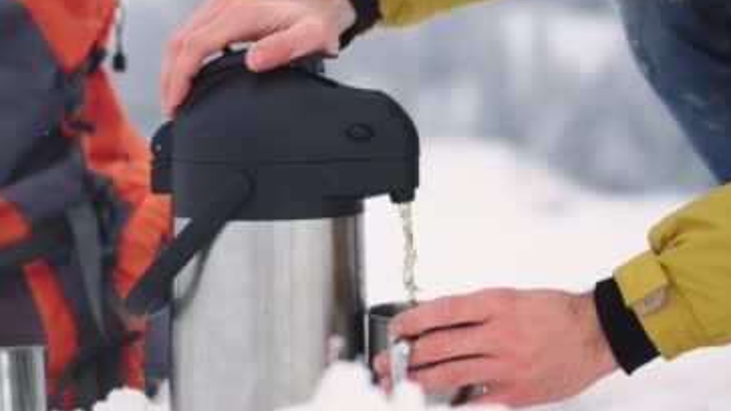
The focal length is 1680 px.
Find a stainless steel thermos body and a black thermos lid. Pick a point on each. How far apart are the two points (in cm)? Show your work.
Stainless steel thermos body: pixel (268, 228), depth ≈ 136.0 cm
Black thermos lid: pixel (284, 144), depth ≈ 133.7 cm
Gap across the image ≈ 6.9 cm
Depth gap = 136.0 - 133.7 = 2.3 cm
Distance = sqrt(gap across the image^2 + depth gap^2) = sqrt(6.9^2 + 2.3^2) = 7.3 cm
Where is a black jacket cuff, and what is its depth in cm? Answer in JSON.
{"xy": [623, 329], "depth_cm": 136.0}
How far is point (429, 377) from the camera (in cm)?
133.9
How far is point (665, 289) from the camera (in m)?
1.345
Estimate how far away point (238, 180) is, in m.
1.339
